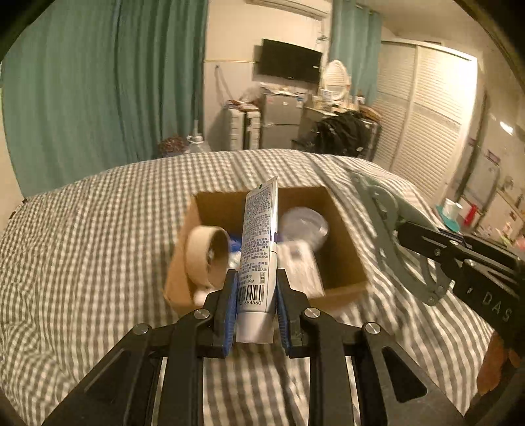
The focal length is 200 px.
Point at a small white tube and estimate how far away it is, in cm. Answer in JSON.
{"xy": [256, 298], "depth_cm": 10.0}
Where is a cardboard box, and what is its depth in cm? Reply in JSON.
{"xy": [340, 265], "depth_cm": 24.8}
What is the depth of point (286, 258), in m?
0.23
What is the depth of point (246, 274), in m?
0.11
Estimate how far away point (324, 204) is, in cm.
30.8
